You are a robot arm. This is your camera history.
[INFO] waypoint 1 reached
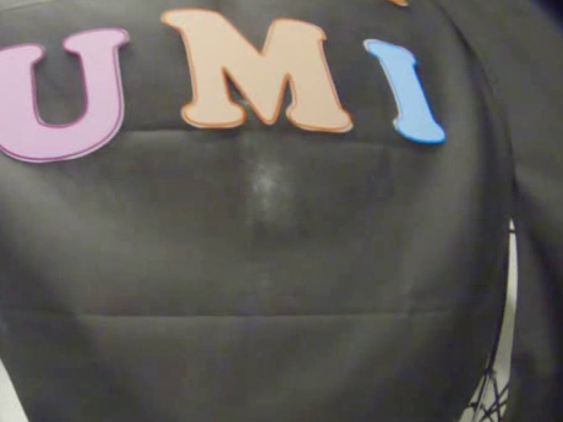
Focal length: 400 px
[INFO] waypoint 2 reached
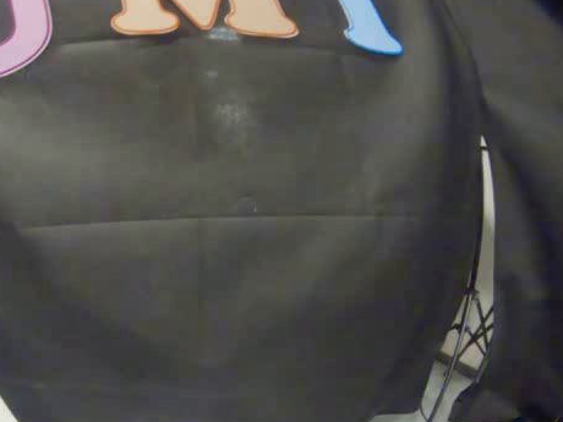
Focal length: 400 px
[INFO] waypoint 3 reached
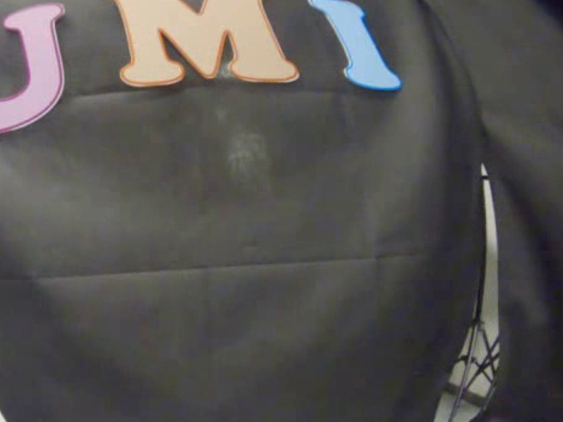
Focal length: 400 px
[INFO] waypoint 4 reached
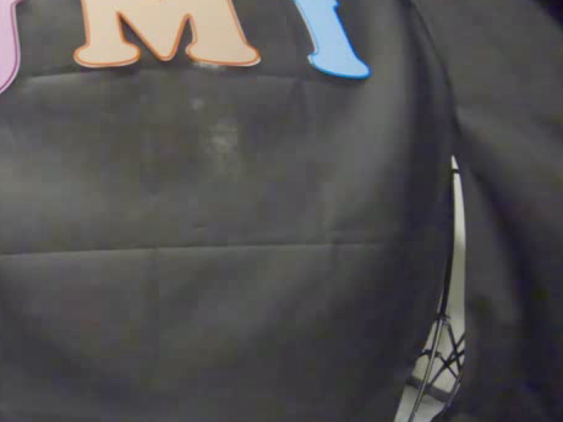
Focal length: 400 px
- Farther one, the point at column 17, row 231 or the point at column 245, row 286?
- the point at column 245, row 286
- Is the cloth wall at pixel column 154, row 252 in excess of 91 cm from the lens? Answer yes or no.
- no
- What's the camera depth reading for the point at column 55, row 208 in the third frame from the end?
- roughly 61.5 cm
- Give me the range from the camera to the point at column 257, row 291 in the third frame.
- roughly 73.6 cm
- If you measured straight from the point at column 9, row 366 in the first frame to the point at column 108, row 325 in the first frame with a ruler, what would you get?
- roughly 23.5 cm
